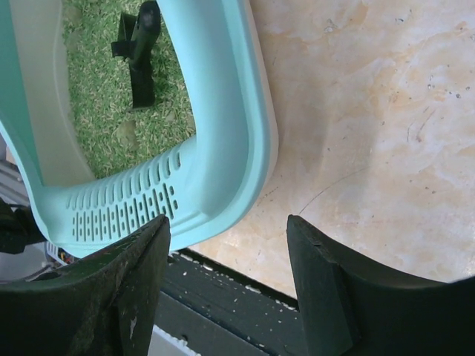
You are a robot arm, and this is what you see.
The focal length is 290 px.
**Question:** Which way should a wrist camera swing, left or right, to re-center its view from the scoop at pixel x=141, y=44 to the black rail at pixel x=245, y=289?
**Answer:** right

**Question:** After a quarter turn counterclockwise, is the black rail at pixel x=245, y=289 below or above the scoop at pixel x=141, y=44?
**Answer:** above

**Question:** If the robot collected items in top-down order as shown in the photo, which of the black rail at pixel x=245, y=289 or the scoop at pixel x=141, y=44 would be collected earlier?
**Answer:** the scoop

